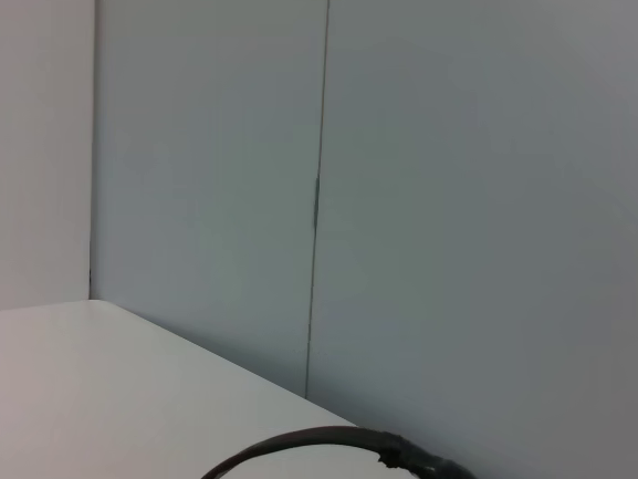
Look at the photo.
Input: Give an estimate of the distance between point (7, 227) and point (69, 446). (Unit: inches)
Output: 14.7
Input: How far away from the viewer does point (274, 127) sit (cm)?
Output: 63.3
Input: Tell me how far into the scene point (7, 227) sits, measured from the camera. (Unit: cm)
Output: 78.5
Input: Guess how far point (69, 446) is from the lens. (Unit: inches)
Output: 19.7
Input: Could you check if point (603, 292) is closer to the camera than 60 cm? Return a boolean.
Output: true
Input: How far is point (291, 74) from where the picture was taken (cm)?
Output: 61.1
